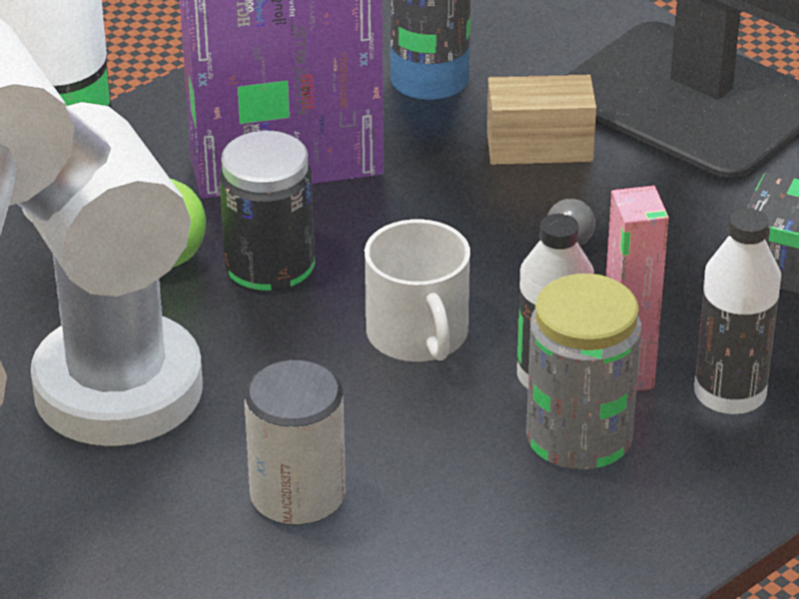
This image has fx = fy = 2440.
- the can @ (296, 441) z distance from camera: 5.9 feet
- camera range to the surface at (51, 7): 6.6 feet
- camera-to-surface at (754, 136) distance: 7.4 feet
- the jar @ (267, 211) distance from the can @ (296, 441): 0.9 feet
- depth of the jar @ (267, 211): 6.7 feet
